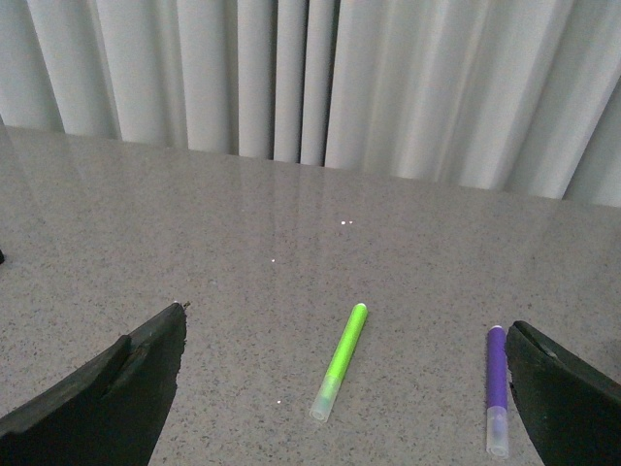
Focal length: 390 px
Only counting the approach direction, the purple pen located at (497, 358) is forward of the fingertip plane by 17.7 centimeters.
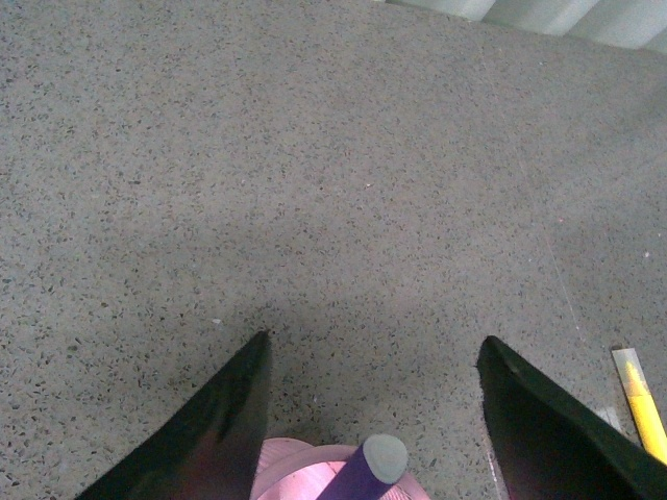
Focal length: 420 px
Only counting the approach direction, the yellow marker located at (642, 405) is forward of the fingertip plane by 13.1 centimeters.
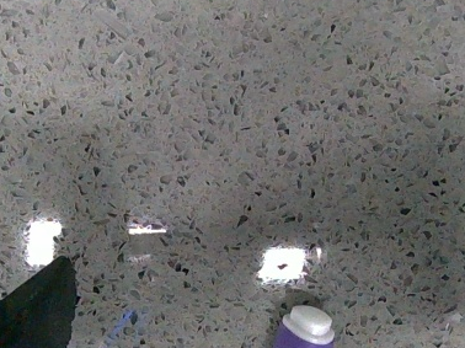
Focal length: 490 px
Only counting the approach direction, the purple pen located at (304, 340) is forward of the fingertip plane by 1.0 centimeters.
